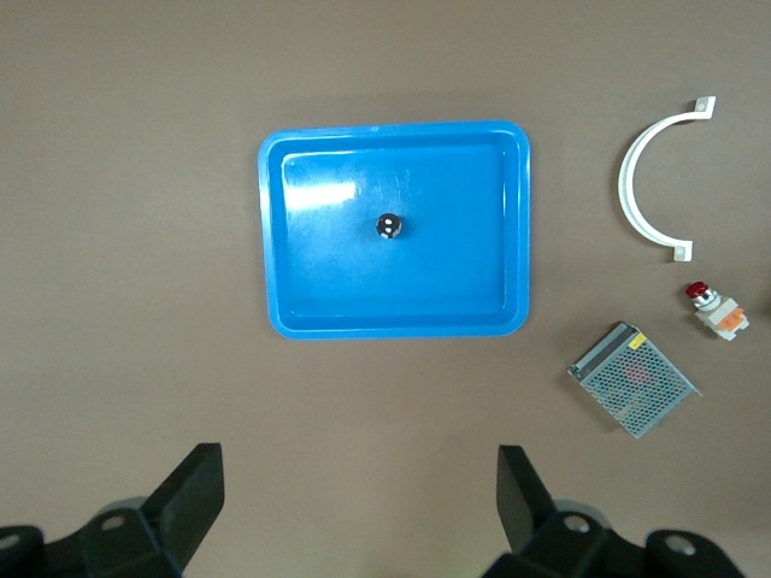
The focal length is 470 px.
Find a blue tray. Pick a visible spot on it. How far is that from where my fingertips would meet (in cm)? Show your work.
Where the fingertips would meet: at (359, 470), depth ≈ 16.4 cm
Blue tray: at (275, 241), depth ≈ 60.6 cm
Ahead = object depth - fingertip depth = 60.6 - 16.4 = 44.2 cm
Right of the fingertips ≈ -13.7 cm
Down from the fingertips ≈ -13.1 cm
Straight-line distance = sqrt(ahead^2 + right^2 + down^2) = sqrt(44.2^2 + (-13.7)^2 + (-13.1)^2) = 48.1 cm
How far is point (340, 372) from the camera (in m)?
0.65
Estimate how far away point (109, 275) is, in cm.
63.9
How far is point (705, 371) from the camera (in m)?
0.63
